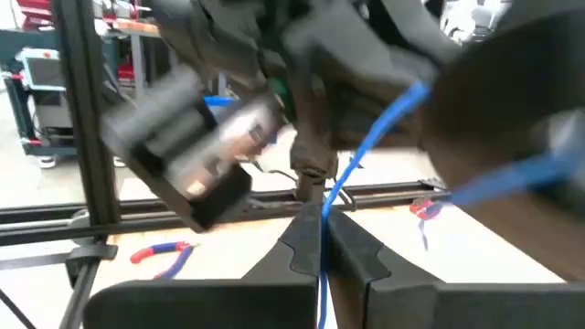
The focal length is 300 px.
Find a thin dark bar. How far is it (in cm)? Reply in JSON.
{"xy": [78, 40], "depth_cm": 34.3}
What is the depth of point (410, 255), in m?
0.51
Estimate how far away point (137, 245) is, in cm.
45.1
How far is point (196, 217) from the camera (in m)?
0.11
